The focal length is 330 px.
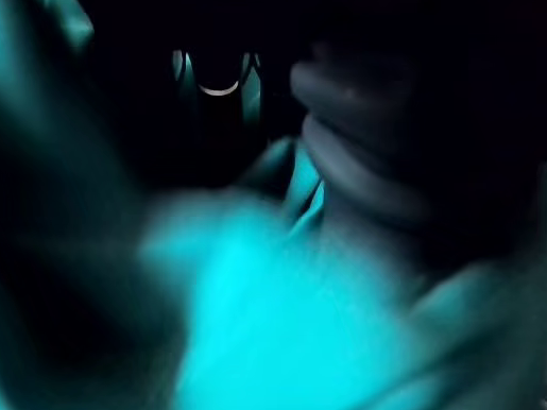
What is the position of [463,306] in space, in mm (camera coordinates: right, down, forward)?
(41, 22, 71)

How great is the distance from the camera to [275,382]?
0.069m

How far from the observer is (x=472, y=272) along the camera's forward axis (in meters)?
0.072

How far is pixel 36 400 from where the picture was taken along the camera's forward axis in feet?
0.229

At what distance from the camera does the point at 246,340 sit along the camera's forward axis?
7.5 cm

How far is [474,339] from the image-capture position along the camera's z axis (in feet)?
0.227

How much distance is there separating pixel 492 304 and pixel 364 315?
2.7 cm

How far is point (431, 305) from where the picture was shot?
72 millimetres

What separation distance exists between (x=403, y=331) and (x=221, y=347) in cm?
4.1

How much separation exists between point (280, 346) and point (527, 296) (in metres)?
0.056

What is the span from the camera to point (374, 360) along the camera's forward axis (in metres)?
0.069

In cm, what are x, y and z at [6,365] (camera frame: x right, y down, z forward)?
(-5.8, 3.5, 7.0)

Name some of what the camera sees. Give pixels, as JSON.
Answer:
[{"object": "teal laundry", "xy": [274, 338]}]

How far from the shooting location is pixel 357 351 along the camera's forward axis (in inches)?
2.73

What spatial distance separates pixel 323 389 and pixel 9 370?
68 mm
